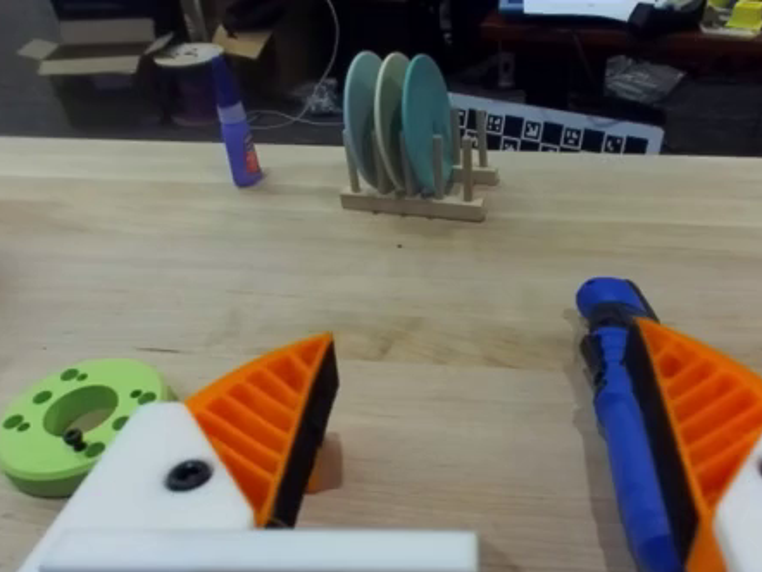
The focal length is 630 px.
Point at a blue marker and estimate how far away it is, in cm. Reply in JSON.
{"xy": [228, 102], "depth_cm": 55.7}
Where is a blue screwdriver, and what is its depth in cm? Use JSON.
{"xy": [611, 302], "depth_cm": 40.2}
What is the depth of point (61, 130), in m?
2.968
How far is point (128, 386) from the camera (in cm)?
36.8
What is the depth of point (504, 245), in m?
0.518
